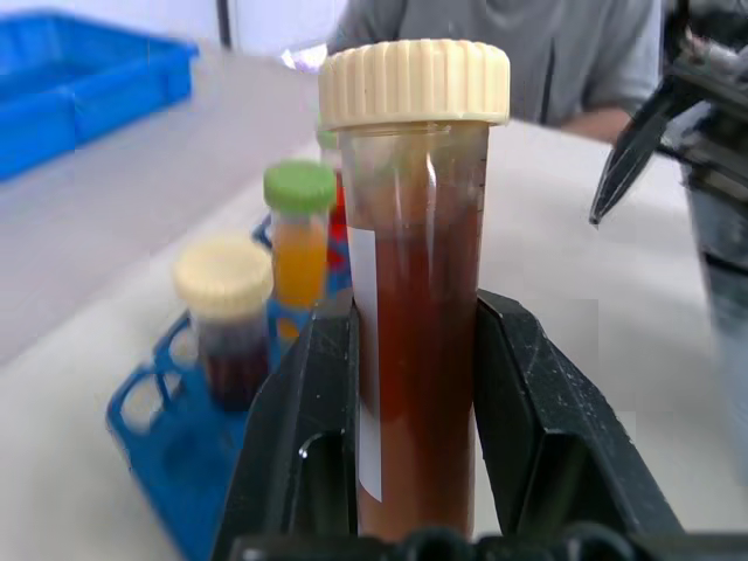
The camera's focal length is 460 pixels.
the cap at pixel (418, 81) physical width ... 1.2 centimetres.
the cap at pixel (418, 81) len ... 3.2 centimetres.
